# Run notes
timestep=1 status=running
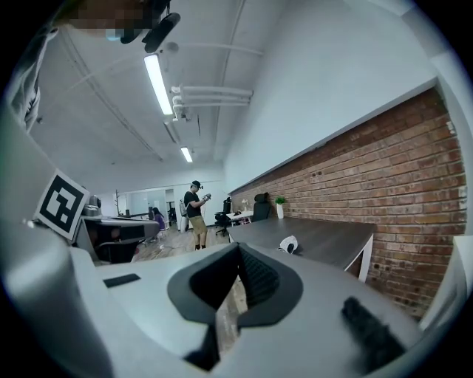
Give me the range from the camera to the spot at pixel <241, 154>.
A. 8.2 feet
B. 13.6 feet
A.
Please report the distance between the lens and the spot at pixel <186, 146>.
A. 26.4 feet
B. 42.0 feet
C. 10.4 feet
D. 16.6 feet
C.
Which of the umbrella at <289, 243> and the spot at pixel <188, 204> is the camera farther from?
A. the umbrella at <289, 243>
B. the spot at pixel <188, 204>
B.
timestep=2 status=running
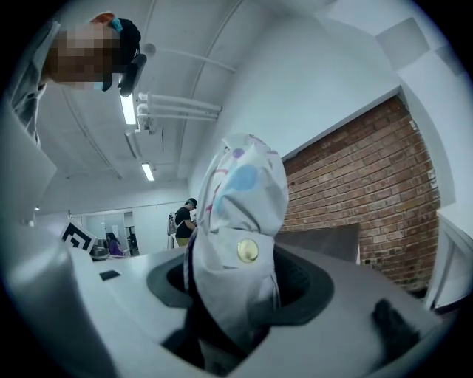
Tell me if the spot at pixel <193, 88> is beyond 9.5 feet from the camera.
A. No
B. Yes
A.
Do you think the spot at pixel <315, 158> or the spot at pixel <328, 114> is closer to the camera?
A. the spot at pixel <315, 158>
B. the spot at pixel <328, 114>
B.
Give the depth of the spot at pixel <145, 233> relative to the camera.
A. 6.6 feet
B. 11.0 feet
B.
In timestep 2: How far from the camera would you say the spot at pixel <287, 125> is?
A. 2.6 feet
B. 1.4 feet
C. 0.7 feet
A.
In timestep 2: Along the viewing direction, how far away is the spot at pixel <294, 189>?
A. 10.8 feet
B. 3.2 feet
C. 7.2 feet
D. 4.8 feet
B.
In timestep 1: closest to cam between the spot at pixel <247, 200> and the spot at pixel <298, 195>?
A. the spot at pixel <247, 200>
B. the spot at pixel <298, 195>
B.
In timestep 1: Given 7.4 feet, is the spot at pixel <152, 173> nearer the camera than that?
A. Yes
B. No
B.
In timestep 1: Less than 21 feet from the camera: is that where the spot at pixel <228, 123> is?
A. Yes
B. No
A.
